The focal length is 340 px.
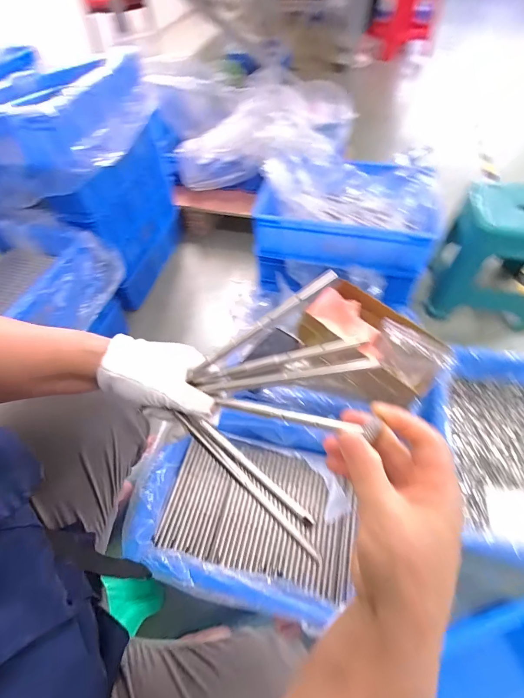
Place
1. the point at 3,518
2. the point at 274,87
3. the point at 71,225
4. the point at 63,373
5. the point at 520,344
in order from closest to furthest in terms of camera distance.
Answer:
the point at 3,518
the point at 63,373
the point at 71,225
the point at 520,344
the point at 274,87

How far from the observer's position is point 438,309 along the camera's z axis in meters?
0.984

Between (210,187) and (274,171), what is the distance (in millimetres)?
420

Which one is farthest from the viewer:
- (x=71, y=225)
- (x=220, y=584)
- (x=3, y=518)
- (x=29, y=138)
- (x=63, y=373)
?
(x=71, y=225)

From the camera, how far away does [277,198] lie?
79.9 centimetres

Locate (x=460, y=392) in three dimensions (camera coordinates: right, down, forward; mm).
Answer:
(475, 103, 811)

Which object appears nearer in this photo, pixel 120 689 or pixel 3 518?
pixel 3 518

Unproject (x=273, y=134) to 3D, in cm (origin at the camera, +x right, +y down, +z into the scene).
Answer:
(3.5, -66.0, 104.1)

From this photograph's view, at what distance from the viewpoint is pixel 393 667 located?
0.567 ft

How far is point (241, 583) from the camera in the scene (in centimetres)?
53.0

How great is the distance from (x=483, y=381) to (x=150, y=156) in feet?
3.664

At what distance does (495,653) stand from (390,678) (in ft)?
1.913

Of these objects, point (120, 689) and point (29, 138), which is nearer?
point (120, 689)

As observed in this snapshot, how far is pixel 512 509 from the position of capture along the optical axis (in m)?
0.649

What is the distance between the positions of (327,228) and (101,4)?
1.816 metres

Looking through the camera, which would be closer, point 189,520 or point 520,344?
point 189,520

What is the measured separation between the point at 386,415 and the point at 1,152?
884mm

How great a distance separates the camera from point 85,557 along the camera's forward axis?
344 millimetres

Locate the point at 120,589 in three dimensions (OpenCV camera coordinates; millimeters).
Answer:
(-220, 374, 526)

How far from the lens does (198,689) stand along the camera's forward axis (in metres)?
0.285

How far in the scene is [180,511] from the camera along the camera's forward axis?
0.674 meters

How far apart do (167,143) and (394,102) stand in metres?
1.851

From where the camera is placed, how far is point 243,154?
1.094 meters
